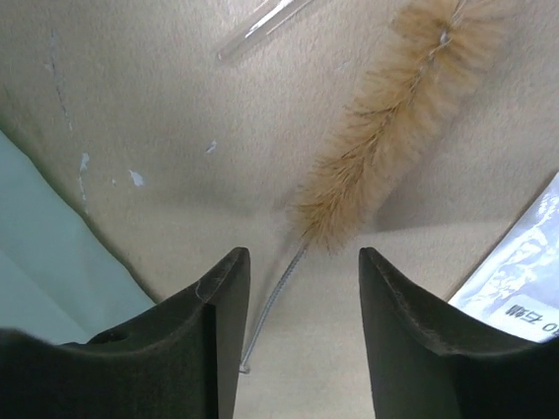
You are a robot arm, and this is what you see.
Operator: Is point 532,379 nearer than 0.09 m to the camera or not?
(A) No (B) Yes
Robot: (B)
Operator: what's the real distance point 530,30 to point 532,379
(A) 0.30 m (B) 0.11 m (C) 0.18 m (D) 0.06 m
Robot: (B)
Operator: Camera distance of point 149,205?
(A) 0.06 m (B) 0.18 m (C) 0.09 m (D) 0.12 m
Robot: (B)
Operator: What depth does the camera see point 0,214 at?
(A) 0.09 m (B) 0.26 m (C) 0.05 m (D) 0.15 m
Robot: (D)
Operator: depth from camera for point 530,30
(A) 0.11 m (B) 0.19 m
Robot: (A)
Operator: Which has the larger depth value, point 335,224 or point 418,365?
(A) point 335,224 (B) point 418,365
Robot: (A)
Operator: how far apart point 149,205 and point 335,224
(A) 0.04 m (B) 0.08 m
Robot: (B)
Operator: Could you estimate how far point 487,34 is from the camera?
(A) 0.07 m (B) 0.11 m
Robot: (B)
